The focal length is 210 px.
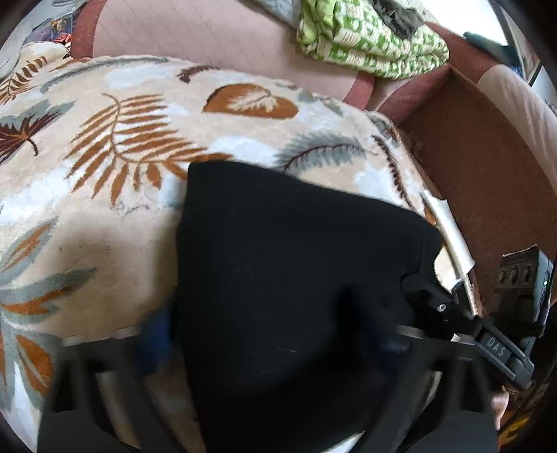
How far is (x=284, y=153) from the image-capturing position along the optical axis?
22.3 cm

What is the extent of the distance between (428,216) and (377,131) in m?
0.248

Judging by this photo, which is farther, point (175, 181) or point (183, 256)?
point (175, 181)

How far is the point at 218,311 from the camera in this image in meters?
0.089

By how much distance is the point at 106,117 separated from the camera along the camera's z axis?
0.148m

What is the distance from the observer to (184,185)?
0.145 meters

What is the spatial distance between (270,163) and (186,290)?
14.9 centimetres

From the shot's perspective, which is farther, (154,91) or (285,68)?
(285,68)

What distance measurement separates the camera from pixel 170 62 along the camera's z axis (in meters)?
0.264

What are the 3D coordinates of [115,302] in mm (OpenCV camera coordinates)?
(-82, 40, 90)

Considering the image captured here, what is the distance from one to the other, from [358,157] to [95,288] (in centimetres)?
32.9

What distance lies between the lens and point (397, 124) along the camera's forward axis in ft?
1.833

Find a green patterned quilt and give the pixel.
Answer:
(369, 35)

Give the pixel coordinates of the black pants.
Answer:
(289, 265)

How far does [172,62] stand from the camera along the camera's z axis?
0.265 meters

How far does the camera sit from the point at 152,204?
0.127m

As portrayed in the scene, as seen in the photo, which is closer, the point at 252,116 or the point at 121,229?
the point at 121,229

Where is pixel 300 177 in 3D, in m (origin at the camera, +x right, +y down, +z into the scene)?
(0.033, -0.051, 0.210)

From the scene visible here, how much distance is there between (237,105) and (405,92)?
1.810 ft
